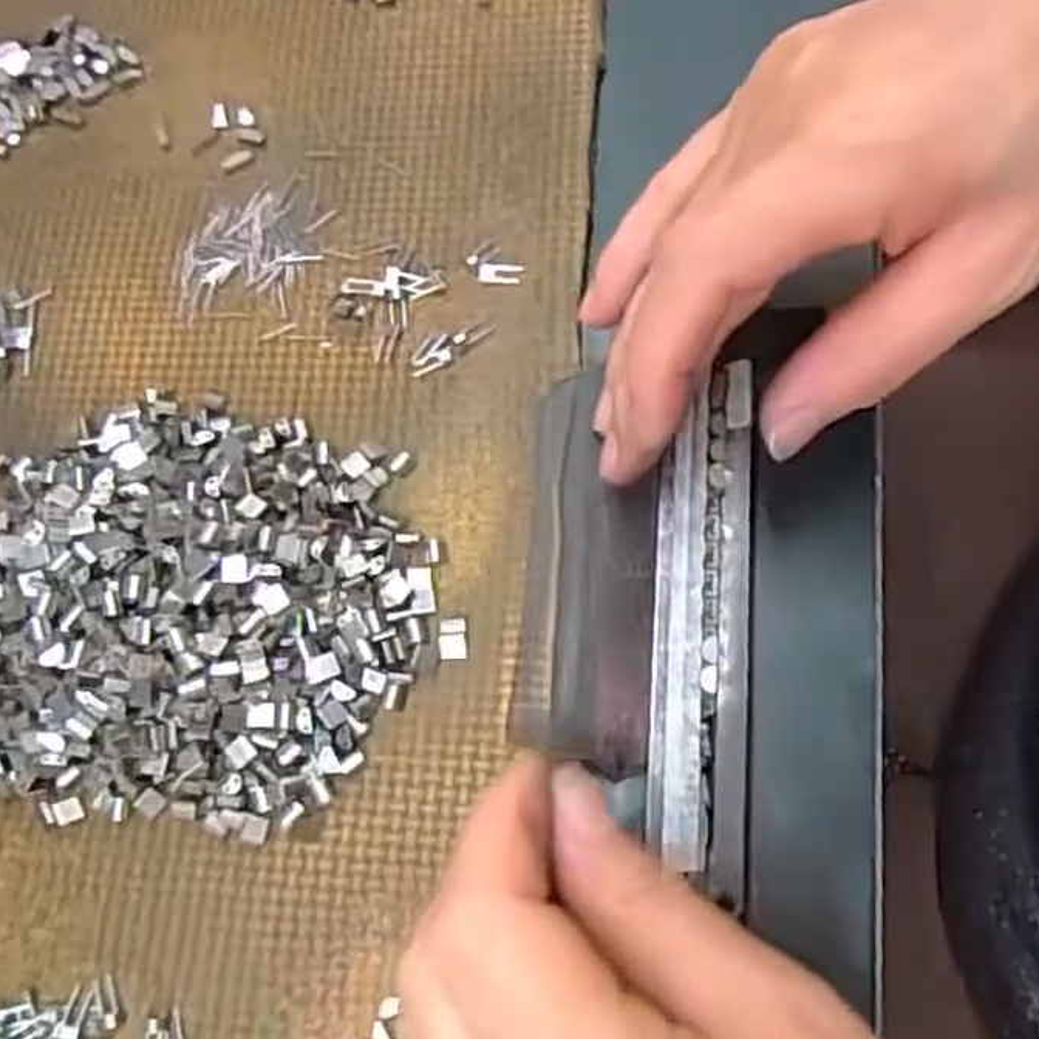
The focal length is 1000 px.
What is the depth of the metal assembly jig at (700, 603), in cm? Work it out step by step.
Endpoints: (721, 364), (710, 897)
Real size ≈ 12.4 cm
Size in the image = √((721 − 710)² + (897 − 364)²) = 533 px
Depth = focal length × real size ÷ size in the image = 1000 × 12.4 ÷ 533 = 23.3 cm
